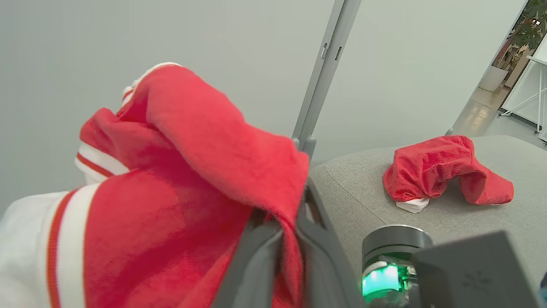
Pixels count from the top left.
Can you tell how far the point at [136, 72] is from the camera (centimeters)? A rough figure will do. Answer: Approx. 52 centimeters.
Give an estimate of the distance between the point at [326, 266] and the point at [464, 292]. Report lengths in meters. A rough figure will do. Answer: Approx. 0.03 meters.
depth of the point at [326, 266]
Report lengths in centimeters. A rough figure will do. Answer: Approx. 7 centimeters.
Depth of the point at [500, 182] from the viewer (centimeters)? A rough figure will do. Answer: Approx. 50 centimeters.
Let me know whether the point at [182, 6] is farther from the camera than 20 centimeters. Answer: Yes.
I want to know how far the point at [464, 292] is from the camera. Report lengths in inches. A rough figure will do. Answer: Approx. 3 inches.
